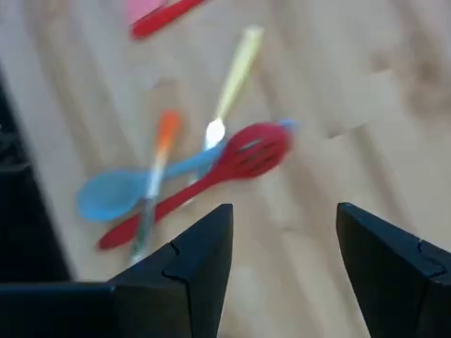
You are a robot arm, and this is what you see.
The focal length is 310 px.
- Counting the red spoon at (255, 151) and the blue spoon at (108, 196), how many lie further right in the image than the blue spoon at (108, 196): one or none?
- One
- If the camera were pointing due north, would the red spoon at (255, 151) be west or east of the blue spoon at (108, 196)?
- East
